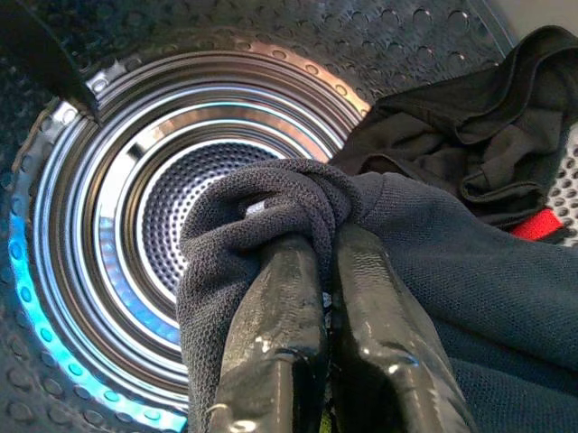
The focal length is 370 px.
Looking at the surface at (238, 188) and the surface at (109, 139), the camera sits closer to the surface at (238, 188).
Looking at the surface at (100, 389) and the surface at (197, 224), the camera sits closer to the surface at (197, 224).
Looking at the surface at (242, 40) and the surface at (485, 212), the camera sits closer to the surface at (485, 212).
The distance of the surface at (238, 188) from the surface at (109, 139) is about 0.53 m.
The surface at (46, 327) appears at a camera distance of 0.44 m.
The distance separating the surface at (46, 327) and the surface at (197, 224) is roughly 0.47 m.
The distance separating the surface at (485, 212) and the surface at (100, 389) is roughly 0.46 m.
